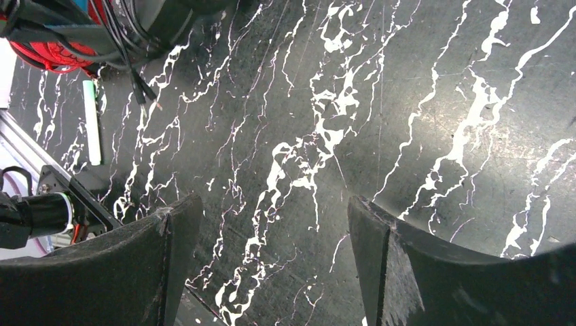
The camera is separated from the spot at 394,99 by 24.1 centimetres.
The straight-line distance between the spot at 280,265 and the spot at 297,60 is 20.2 centimetres.
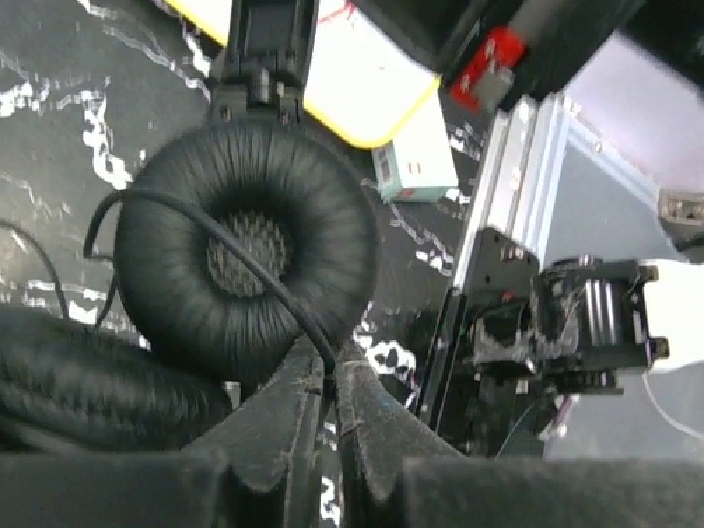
The camera is separated from the spot at 678,300 by 36.3 centimetres.
The straight-line distance between the spot at 177,90 and the spot at 692,108 is 49.4 centimetres.
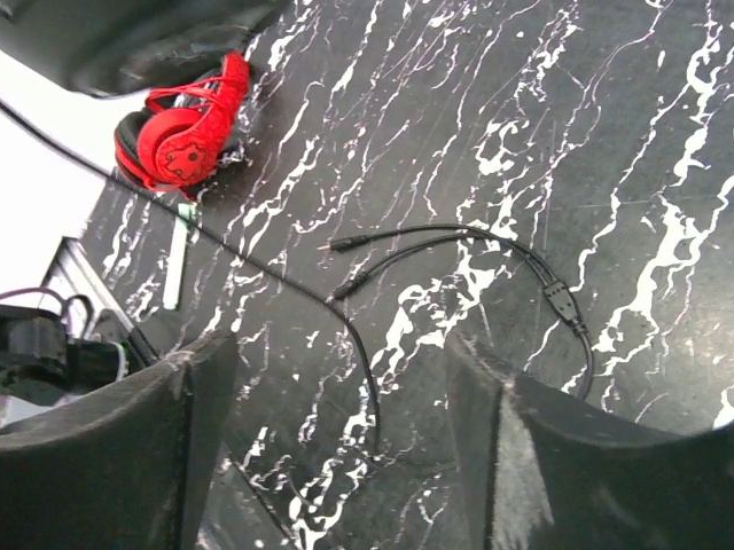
The camera is separated from the spot at 366,130 by 43.7 centimetres.
The straight-line distance between the spot at 420,147 and the spot at 250,194 is 20.1 centimetres.
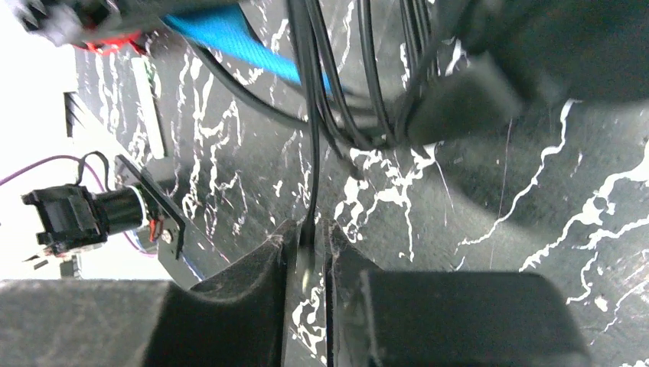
The camera is separated from the spot at 484,141 by 18.7 centimetres.
The straight-line distance between the spot at 484,141 and the spot at 302,111 is 13.9 centimetres.
